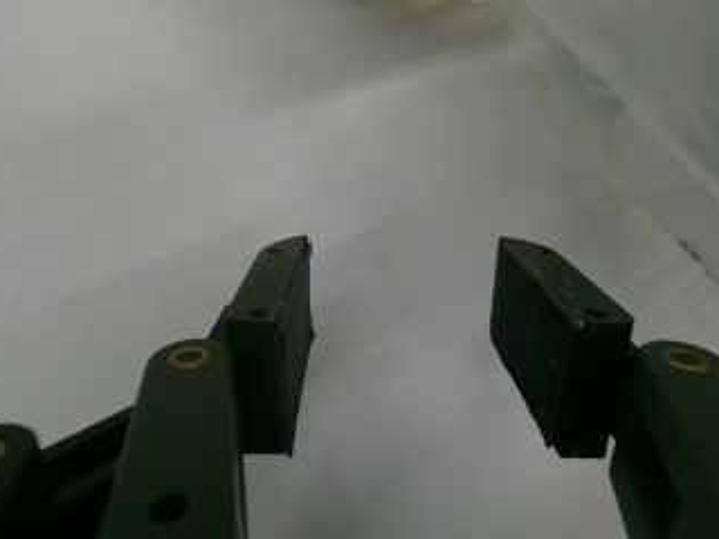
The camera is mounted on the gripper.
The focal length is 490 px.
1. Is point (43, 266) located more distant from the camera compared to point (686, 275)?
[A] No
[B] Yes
A
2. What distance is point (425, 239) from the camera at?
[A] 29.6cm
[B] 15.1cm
B
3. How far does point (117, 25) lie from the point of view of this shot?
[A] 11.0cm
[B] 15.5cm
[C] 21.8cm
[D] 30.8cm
B
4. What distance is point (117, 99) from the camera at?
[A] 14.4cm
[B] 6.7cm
A
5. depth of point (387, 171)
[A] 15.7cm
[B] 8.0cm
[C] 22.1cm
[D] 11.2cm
A
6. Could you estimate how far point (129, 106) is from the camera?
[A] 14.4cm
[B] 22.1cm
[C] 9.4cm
A
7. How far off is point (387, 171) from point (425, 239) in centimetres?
2.6cm
